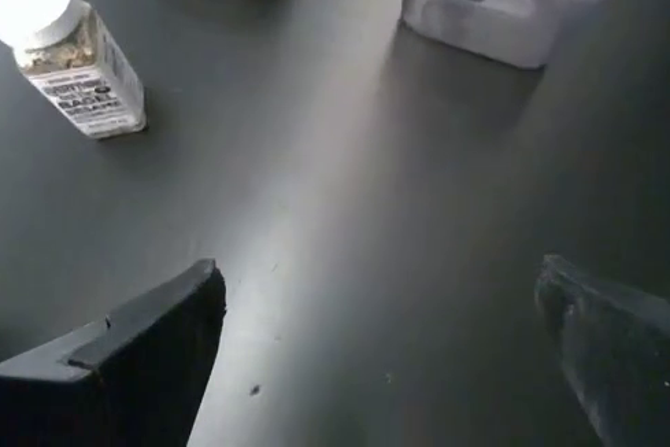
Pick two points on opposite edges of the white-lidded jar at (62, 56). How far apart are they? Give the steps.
True size ≈ 5.6 cm
Endpoints: (30, 81), (103, 25)
Size in the image = sqrt((103 - 30)^2 + (81 - 25)^2) = 92 px
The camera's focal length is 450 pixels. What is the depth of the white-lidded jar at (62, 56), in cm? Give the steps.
Depth = focal length * true size / size in the image = 450 * 5.6 / 92 = 27.4 cm
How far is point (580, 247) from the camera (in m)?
0.334
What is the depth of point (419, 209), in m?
0.338
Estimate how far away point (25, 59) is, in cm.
26.3
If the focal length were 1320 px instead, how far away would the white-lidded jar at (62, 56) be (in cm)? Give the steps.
Depth = focal length * true size / size in the image = 1320 * 5.6 / 92 = 80.3 cm
